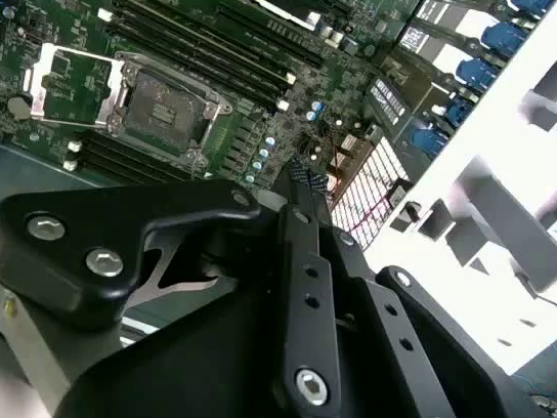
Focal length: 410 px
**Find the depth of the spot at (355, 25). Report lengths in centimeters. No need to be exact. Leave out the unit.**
31

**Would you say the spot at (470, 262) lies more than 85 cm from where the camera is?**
no

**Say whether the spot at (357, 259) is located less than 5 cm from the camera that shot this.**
no

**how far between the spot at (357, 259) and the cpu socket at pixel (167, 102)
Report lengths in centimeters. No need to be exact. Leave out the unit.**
27

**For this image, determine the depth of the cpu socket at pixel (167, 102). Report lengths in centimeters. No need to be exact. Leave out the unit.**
34

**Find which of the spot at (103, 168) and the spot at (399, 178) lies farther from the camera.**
spot at (103, 168)

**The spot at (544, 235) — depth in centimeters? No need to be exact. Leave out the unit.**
31

